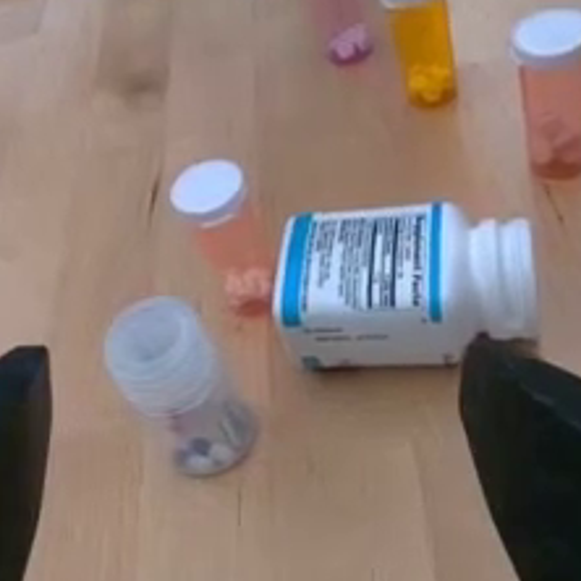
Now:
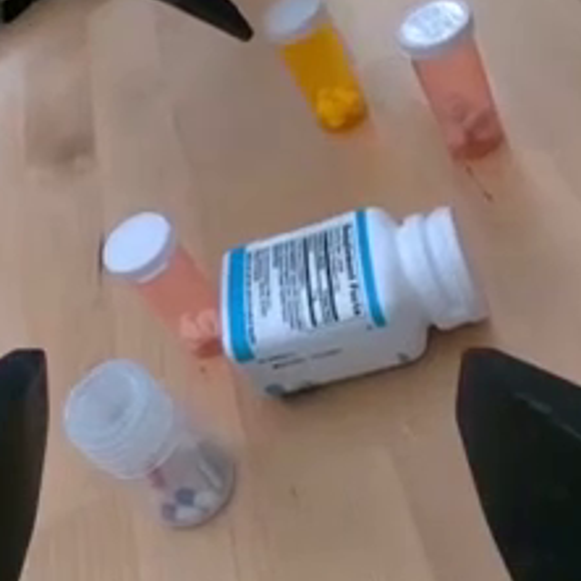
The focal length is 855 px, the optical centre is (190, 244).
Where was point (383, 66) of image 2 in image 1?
[485, 65]
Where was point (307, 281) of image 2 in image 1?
[370, 262]
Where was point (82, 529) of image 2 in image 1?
[90, 455]
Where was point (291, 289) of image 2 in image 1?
[353, 266]
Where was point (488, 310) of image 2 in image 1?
[539, 328]
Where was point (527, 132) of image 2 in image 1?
out of view
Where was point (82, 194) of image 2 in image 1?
[145, 130]
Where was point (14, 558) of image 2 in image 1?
on the gripper
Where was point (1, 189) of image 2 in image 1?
[64, 108]
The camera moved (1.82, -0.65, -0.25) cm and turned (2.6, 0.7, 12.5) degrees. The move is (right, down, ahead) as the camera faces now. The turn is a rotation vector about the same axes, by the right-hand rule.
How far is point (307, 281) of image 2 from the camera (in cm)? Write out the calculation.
Match in image 1: (370, 262)
Lens distortion: small
Corrected for the turn = (370, 262) rotated by (-2.6, -0.7, -12.5) degrees = (363, 262)
Disparity in x = 363 − 307 = 56 px
Pixels from centre = 363 − 190 = 173 px
Depth = (focal length × move right − pixels from centre × move ahead) / disparity = (855 × 1.82 − 173 × (-0.25)) / 56 = (1556.1 − (-43.25)) / 56 = 1599.35 / 56 = 28.6 cm
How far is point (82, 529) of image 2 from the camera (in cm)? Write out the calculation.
Match in image 1: (90, 455)
Lens distortion: small
Corrected for the turn = (90, 455) rotated by (-2.6, -0.7, -12.5) degrees = (131, 515)
Disparity in x = 131 − 82 = 49 px
Pixels from centre = 131 − 190 = -59 px
Depth = (focal length × move right − pixels from centre × move ahead) / disparity = (855 × 1.82 − (-59) × (-0.25)) / 49 = (1556.1 − 14.75) / 49 = 1541.35 / 49 = 31.5 cm
